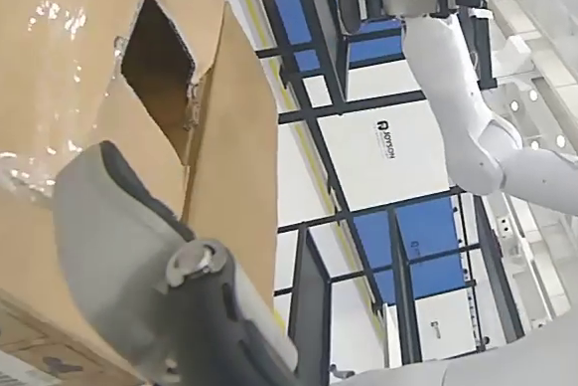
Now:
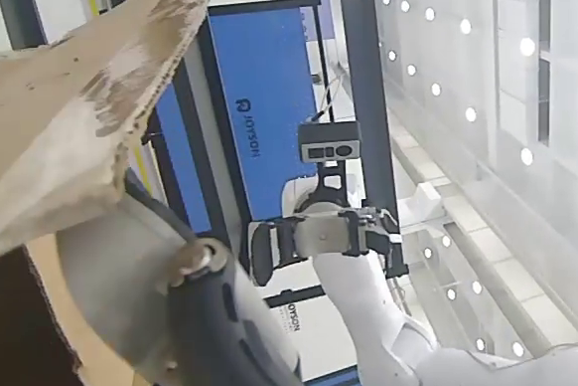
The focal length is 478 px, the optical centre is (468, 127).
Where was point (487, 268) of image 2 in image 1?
[572, 123]
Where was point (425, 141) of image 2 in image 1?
out of view
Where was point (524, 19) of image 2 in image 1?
out of view
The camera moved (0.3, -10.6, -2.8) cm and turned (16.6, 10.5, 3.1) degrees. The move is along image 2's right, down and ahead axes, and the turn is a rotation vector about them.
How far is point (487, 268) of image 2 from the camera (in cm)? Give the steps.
Match in image 1: (572, 123)
Lens distortion: small
Without the rotation = (572, 123) rotated by (-16.6, -10.5, -3.1) degrees = (488, 260)
Disparity in y = 260 - 268 = -8 px, too small to triangulate
Depth ≈ 645.1 cm
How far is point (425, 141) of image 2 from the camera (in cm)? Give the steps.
Match in image 1: out of view, so can't triangulate
Depth ≈ 750.4 cm
